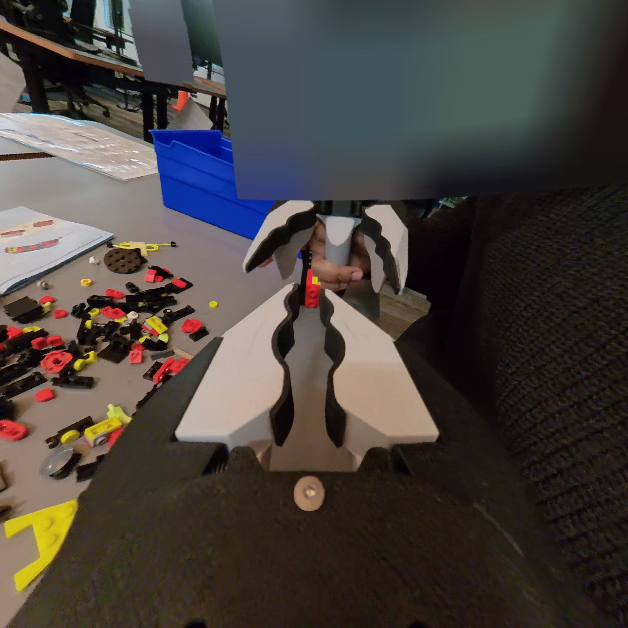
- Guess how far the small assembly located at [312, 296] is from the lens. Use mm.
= 146
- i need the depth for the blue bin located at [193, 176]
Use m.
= 0.383
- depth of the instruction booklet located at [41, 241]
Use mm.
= 273
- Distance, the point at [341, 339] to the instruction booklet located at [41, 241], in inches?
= 13.8
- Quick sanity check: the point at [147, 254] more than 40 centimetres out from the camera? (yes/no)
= no
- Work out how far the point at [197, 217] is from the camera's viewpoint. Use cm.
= 42.7
